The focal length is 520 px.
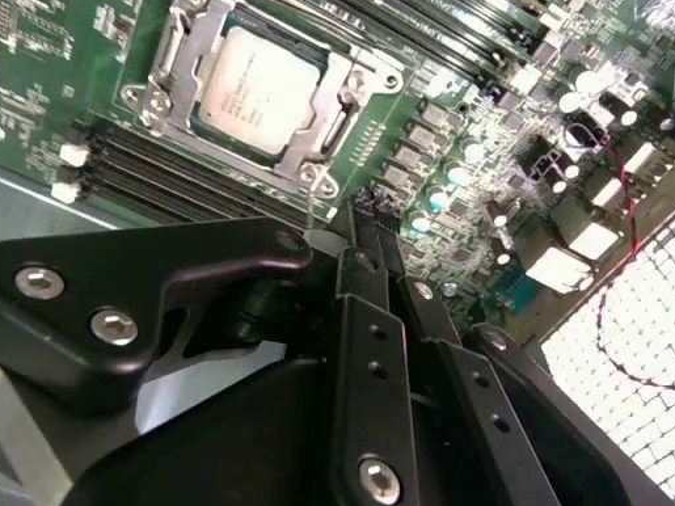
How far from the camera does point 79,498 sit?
53 millimetres

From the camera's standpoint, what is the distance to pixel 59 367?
0.065m

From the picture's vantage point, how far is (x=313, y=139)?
0.721 ft

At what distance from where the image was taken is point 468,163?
0.231 m

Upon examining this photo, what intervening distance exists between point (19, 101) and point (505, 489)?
9.54 inches

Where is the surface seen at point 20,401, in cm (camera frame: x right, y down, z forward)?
(-4.1, 1.9, 6.5)

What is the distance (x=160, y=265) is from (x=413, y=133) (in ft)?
0.505

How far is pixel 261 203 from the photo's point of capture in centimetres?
24.3

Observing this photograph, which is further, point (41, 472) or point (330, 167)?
point (330, 167)

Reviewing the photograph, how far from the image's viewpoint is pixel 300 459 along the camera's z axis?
0.231ft

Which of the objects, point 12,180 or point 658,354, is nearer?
point 658,354

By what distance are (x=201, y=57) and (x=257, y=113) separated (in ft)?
0.100

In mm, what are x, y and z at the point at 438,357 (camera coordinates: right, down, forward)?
(19, 20, 100)

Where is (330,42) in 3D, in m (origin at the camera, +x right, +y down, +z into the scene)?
(-0.003, -0.082, 0.202)

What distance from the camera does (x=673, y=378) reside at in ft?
0.579

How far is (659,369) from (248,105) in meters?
0.182

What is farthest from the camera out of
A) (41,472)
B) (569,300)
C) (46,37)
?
(569,300)

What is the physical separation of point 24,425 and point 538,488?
0.232ft

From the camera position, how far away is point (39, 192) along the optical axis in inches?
9.52

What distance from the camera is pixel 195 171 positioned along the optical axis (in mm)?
234

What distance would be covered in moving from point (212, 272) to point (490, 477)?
0.056 m

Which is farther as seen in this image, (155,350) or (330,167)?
(330,167)

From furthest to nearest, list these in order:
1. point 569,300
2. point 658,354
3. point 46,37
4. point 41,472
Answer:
1. point 569,300
2. point 46,37
3. point 658,354
4. point 41,472
